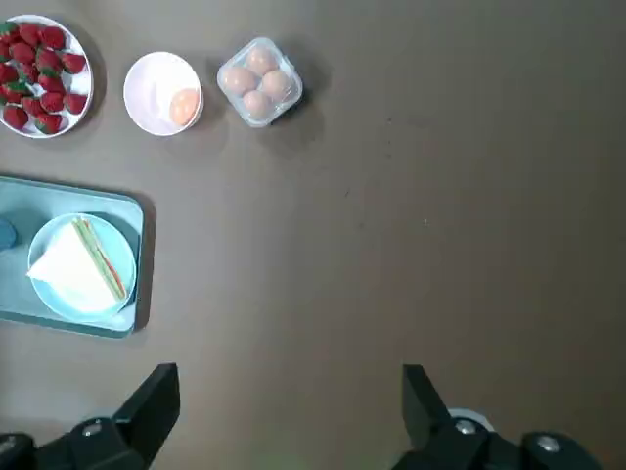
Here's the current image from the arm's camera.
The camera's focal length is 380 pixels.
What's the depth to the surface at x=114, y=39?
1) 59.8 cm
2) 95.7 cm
1)

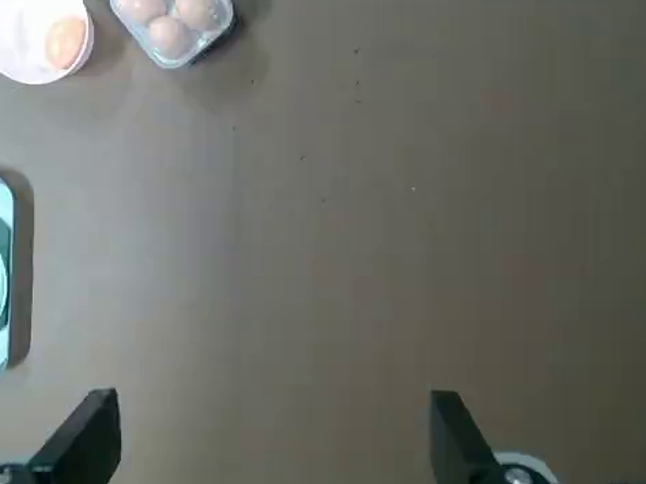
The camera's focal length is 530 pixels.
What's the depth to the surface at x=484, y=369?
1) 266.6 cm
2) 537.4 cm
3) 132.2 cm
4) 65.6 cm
4)

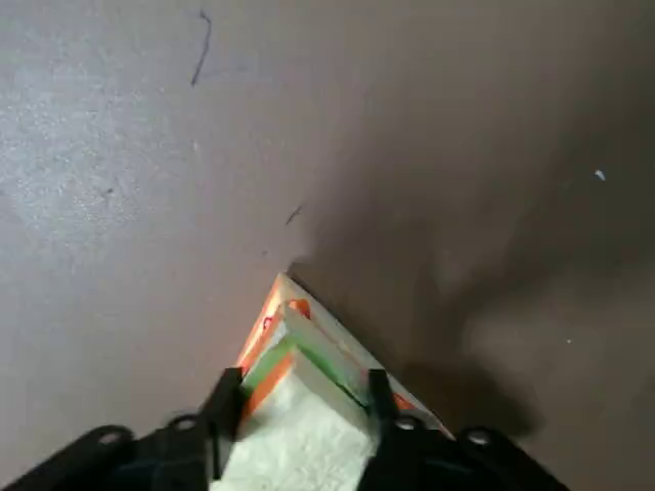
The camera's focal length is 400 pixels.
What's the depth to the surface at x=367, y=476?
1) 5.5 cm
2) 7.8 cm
2)

